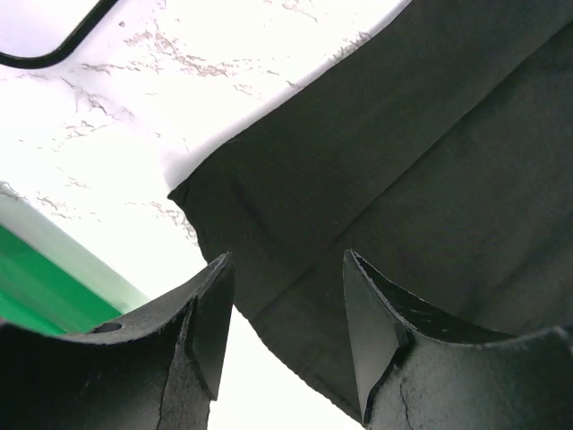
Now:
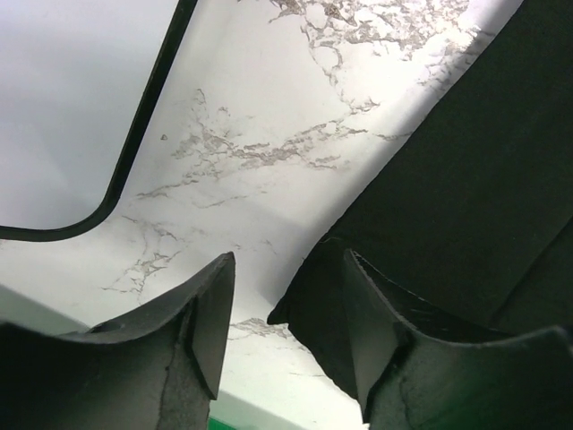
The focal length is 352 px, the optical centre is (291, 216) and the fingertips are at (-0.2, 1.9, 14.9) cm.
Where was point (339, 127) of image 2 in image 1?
[261, 65]
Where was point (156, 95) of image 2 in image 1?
out of view
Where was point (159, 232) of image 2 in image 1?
[92, 103]
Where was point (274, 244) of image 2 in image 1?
[188, 140]
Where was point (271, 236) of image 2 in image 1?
[187, 133]
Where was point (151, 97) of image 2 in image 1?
out of view
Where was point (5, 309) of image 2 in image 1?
out of view
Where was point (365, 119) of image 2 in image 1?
[280, 66]
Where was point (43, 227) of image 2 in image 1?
out of view
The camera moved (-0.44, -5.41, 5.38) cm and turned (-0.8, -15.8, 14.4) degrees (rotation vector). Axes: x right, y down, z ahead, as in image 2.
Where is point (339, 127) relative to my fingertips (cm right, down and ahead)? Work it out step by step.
In image 1: (261, 65)
Lens distortion: small
Corrected for the turn = (261, 65) rotated by (0.8, 15.8, -14.4) degrees = (320, 59)
Parallax in y = 59 − 127 = -68 px
Pixels from centre = 59 − 216 = -157 px
Depth = (focal length × move down − pixels from centre × move ahead) / parallax = (352 × (-5.41) − (-157) × 5.38) / (-68) = (-1904.32 − (-844.66)) / (-68) = -1059.66 / (-68) = 15.6 cm
Right of the camera = (x − centre x) × depth / focal length = (339 − 291) × 15.6 / 352 = 2.1 cm
Down from the camera = (y − centre y) × depth / focal length = (127 − 216) × 15.6 / 352 = -3.9 cm
From the fingertips = (right, down, depth) − fingertips = (2.1, -3.9, 15.6) − (-0.2, 1.9, 14.9) = (2.3, -5.8, 0.7) cm
If I closed now, would that point be between the fingertips? no
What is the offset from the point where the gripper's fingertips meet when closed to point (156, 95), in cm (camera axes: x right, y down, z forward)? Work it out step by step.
In image 1: out of view, so can't triangulate
Estimated depth ≈ 13.2 cm
Right of the camera = (x − centre x) × depth / focal length = (156 − 291) × 13.2 / 352 = -5.1 cm
Down from the camera = (y − centre y) × depth / focal length = (95 − 216) × 13.2 / 352 = -4.5 cm
From the fingertips = (right, down, depth) − fingertips = (-5.1, -4.5, 13.2) − (-0.2, 1.9, 14.9) = (-4.9, -6.4, -1.7) cm
If I closed now, would that point be between the fingertips? no
